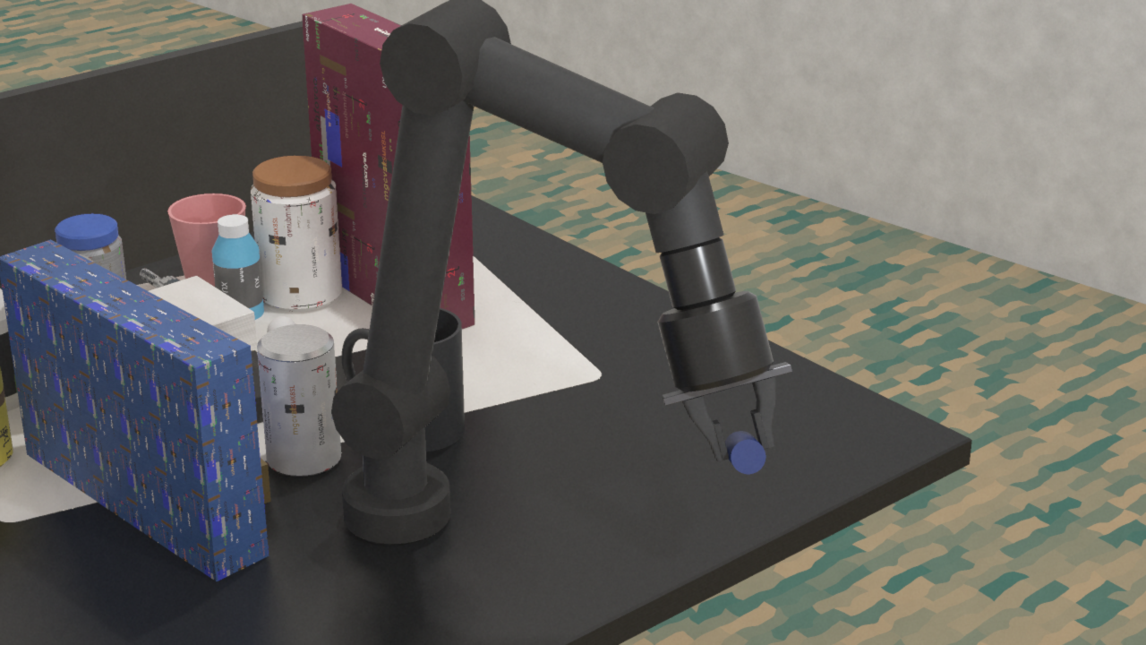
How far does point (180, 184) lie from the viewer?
2397mm

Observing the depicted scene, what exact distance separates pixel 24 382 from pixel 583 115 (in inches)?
23.59

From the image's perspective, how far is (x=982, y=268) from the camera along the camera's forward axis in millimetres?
3993

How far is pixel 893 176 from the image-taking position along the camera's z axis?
4.15m

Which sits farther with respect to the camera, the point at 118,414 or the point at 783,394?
the point at 783,394

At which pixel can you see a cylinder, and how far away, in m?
(745,452), 1.417 m

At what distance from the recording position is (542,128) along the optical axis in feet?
4.62

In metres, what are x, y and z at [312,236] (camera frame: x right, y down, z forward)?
(-0.263, -0.087, 1.950)

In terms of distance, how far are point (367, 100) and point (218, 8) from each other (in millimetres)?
3843

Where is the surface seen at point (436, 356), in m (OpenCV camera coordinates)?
(-0.120, 0.030, 1.694)

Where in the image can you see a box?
[138,406]

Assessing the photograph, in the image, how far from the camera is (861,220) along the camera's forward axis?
4.21m

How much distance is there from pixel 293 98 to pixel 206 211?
17.82 inches

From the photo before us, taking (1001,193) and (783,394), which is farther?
(1001,193)

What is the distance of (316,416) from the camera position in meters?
1.67

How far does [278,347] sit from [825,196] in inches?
109.68

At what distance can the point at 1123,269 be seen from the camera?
384.7cm

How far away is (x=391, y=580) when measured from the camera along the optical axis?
61.09 inches

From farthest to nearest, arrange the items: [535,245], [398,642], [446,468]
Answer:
[535,245] → [446,468] → [398,642]
